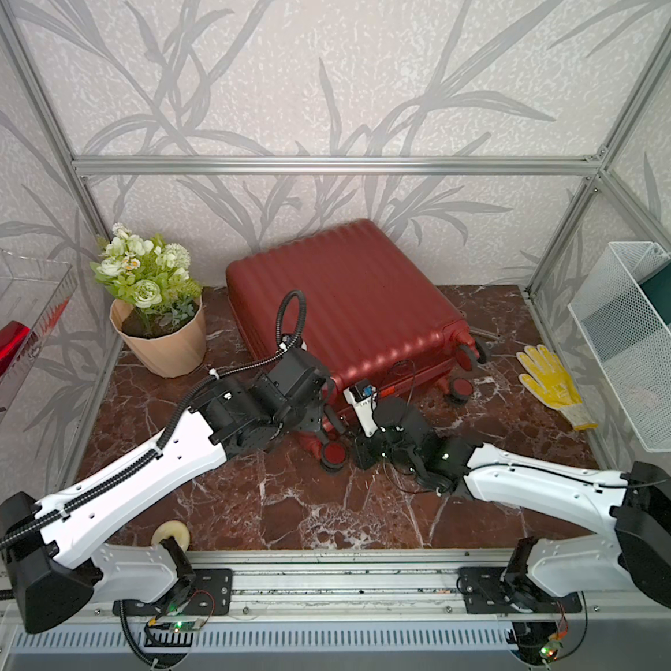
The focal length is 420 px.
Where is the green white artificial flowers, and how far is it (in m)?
(163, 294), 0.862 m
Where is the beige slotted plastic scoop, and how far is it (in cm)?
(483, 315), 117.8 cm
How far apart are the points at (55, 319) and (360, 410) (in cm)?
55.8
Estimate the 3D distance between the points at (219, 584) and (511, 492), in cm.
53.6
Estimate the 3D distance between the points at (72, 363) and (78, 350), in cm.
3.8
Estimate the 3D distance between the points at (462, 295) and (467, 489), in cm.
74.3
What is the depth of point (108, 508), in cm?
41.4
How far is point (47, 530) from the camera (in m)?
0.40
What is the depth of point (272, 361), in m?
0.54
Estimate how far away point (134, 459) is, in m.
0.44
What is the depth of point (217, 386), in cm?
50.1
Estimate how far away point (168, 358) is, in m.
0.96
